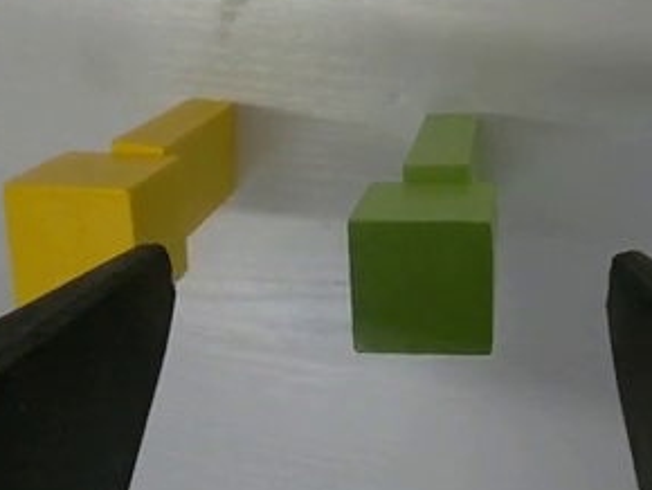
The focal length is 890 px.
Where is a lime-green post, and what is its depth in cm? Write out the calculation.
Pixel: (423, 273)
Edges: (349, 234), (493, 234)
Size in the image = 493 - 349 = 144 px
True size: about 2.4 cm
Distance = focal length * true size / size in the image = 890 * 2.4 / 144 = 14.8 cm
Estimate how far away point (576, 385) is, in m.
0.234
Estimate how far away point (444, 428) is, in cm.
24.1
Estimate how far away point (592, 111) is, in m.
0.215
